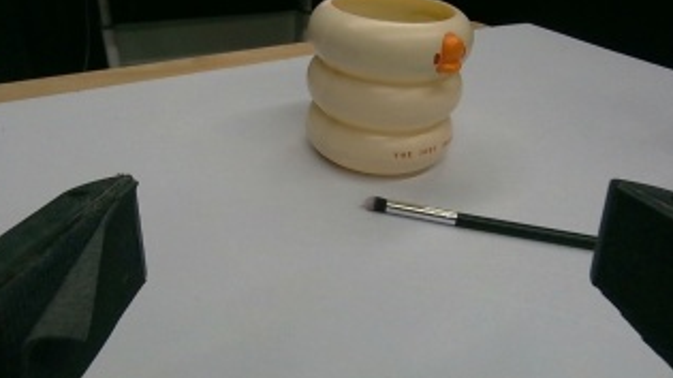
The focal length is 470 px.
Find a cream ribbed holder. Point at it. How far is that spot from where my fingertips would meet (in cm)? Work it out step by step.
Where the fingertips would meet: pixel (362, 202), depth ≈ 11.4 cm
Cream ribbed holder: pixel (389, 37), depth ≈ 25.5 cm
Forward = object depth − fingertip depth = 25.5 − 11.4 = 14.1 cm
Right of the fingertips ≈ 2.7 cm
Down from the fingertips ≈ -8.1 cm
Total distance = √(forward² + right² + down²) = √(14.1² + 2.7² + (-8.1)²) = 16.5 cm
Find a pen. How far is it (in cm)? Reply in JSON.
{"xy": [381, 206], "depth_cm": 27.3}
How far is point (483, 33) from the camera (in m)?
0.617
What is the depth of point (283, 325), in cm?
20.3
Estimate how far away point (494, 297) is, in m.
0.223
